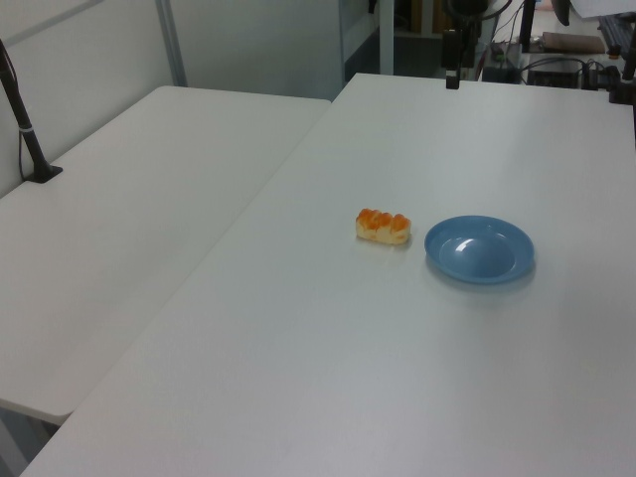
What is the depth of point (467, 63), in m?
1.072
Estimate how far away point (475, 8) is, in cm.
94.1
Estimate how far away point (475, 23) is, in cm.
99.1
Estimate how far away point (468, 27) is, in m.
0.975
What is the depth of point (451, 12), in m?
0.953
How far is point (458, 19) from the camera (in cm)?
95.3
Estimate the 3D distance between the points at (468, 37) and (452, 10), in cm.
5.2
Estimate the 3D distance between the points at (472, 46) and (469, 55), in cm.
1.6
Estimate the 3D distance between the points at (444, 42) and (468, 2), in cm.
6.7
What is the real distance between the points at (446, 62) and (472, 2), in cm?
9.5
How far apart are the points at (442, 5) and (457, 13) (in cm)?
3.2
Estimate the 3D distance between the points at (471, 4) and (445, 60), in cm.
8.9
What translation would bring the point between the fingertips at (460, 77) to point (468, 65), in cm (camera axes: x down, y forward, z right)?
-2.8, 2.6, 2.0
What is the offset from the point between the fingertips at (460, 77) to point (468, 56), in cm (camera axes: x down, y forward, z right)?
-4.1, 1.7, 1.8
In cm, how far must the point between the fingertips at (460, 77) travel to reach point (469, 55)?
4.9
